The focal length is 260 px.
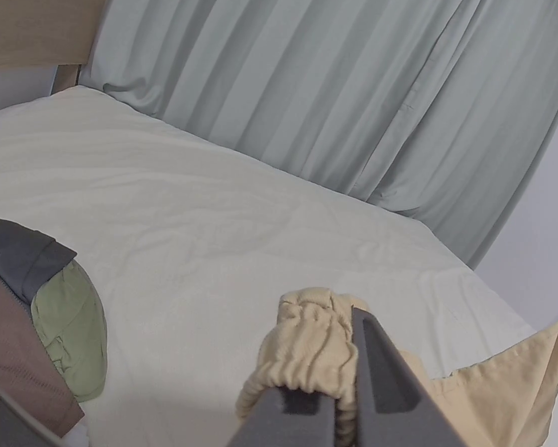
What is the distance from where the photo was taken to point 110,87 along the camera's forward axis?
889mm

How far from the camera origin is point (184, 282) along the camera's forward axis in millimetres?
421

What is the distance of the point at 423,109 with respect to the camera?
1.082 metres

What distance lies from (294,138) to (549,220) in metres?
1.883

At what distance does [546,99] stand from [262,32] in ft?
6.446

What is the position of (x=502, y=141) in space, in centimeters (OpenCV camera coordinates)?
(143.3, -49.6, 122.8)

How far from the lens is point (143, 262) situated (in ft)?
1.356

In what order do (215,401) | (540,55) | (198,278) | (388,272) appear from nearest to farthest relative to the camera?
1. (215,401)
2. (198,278)
3. (388,272)
4. (540,55)

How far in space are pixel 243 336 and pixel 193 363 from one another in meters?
0.088

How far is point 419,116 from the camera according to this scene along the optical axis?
43.32 inches

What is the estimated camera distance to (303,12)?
86.0cm

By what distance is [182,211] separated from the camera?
1.894 ft

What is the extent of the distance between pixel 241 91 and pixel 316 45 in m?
0.374

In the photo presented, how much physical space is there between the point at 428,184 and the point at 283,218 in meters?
1.041

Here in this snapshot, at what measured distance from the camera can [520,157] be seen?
1288 millimetres

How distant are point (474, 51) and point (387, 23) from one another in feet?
1.833

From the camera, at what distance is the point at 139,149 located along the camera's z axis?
27.99 inches

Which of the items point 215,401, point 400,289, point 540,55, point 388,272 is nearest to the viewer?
point 215,401

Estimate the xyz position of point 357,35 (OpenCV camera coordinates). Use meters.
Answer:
(0.314, -0.817, 0.919)

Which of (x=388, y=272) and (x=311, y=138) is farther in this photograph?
(x=311, y=138)

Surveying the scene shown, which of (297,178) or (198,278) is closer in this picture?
(198,278)

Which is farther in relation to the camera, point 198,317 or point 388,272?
point 388,272

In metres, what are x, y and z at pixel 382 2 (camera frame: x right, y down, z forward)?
(0.415, -0.965, 0.822)
